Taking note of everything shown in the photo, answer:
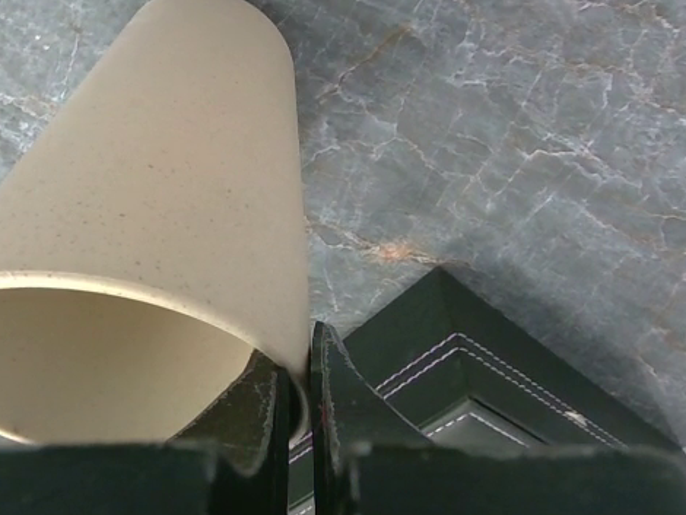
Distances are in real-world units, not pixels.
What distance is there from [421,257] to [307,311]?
0.494 ft

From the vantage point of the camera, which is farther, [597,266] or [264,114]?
[597,266]

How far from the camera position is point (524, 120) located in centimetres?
23.0

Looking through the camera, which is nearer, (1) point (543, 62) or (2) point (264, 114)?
(2) point (264, 114)

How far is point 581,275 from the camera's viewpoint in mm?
285

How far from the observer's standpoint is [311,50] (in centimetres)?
20.7

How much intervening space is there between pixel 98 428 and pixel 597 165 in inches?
8.48

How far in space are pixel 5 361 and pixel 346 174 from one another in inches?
5.81

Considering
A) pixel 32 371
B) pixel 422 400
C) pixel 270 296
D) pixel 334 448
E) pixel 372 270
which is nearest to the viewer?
pixel 334 448

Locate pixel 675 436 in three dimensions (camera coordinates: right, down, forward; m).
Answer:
(0.215, 0.117, 0.380)

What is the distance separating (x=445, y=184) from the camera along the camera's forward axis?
0.809 ft

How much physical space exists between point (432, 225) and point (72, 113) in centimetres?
16.7

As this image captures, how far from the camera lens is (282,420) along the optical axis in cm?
8.5

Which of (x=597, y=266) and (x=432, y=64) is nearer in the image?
(x=432, y=64)

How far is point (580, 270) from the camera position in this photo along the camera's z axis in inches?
11.13

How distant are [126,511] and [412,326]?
0.24 m

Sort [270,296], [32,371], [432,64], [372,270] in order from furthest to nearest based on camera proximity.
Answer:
[372,270] → [432,64] → [32,371] → [270,296]

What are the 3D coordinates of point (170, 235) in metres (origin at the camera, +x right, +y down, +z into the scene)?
(-0.031, -0.004, 0.100)

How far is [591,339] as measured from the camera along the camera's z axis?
0.32 m

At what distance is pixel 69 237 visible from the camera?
9.4 cm

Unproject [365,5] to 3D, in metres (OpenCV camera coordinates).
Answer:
(0.008, -0.088, 0.198)

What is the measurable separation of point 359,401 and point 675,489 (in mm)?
63

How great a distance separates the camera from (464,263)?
0.28m
